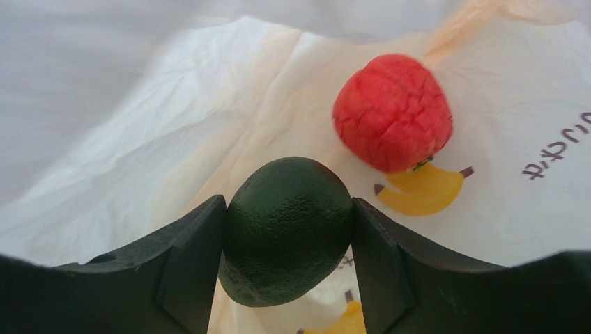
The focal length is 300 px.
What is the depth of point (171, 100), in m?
0.278
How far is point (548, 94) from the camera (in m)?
0.185
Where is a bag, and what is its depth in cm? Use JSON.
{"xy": [126, 149], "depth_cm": 28.6}
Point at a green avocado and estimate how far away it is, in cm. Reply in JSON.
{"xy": [288, 227], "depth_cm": 11.5}
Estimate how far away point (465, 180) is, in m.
0.197
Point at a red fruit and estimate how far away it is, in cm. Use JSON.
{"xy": [392, 111], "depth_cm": 16.3}
